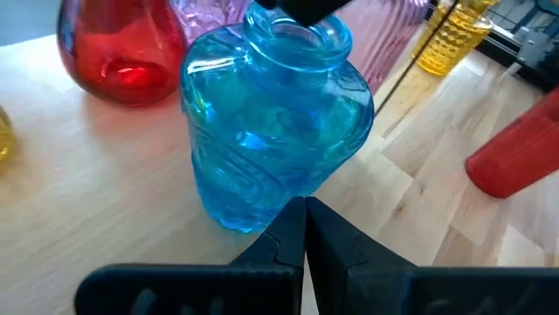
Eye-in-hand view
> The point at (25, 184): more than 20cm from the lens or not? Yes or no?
no
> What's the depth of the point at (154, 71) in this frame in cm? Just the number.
15.7
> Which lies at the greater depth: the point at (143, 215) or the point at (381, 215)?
point at (381, 215)
